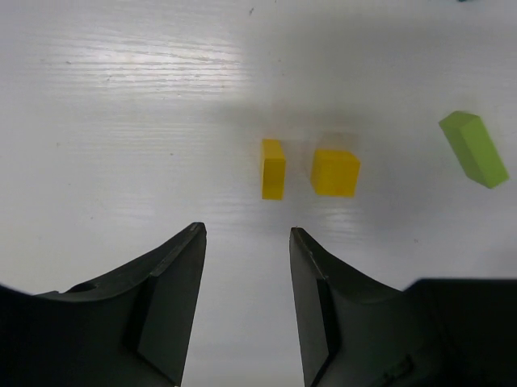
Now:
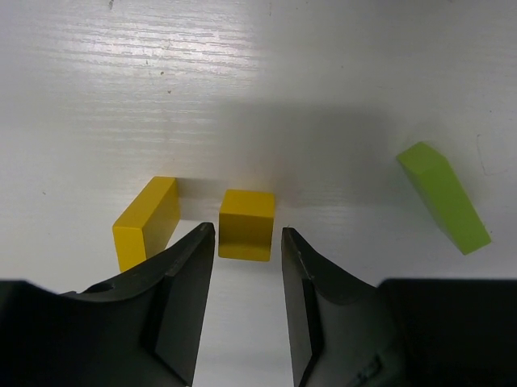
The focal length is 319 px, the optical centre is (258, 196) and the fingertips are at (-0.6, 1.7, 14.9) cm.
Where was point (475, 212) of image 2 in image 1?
[499, 158]
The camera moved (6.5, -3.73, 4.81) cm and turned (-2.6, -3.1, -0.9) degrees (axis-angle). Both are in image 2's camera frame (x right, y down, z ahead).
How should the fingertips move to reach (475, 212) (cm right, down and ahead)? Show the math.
Match in image 1: (499, 158)
Lens distortion: small
Without the rotation = (499, 158) rotated by (2.6, 3.1, 0.9) degrees = (530, 145)
Parallax in y = 145 − 212 = -67 px
Pixels from centre = 145 − 196 = -51 px
Depth = (focal length × move down − pixels from centre × move ahead) / parallax = (319 × (-3.73) − (-51) × 4.81) / (-67) = (-1189.87 − (-245.31)) / (-67) = -944.56 / (-67) = 14.1 cm
Right of the camera = (x − centre x) × depth / focal length = (475 − 258) × 14.1 / 319 = 9.6 cm
Down from the camera = (y − centre y) × depth / focal length = (212 − 196) × 14.1 / 319 = 0.7 cm
From the fingertips = (right, down, depth) − fingertips = (9.6, 0.7, 14.1) − (-0.6, 1.7, 14.9) = (10.2, -1.0, -0.8) cm
Is that point where the fingertips would close? no
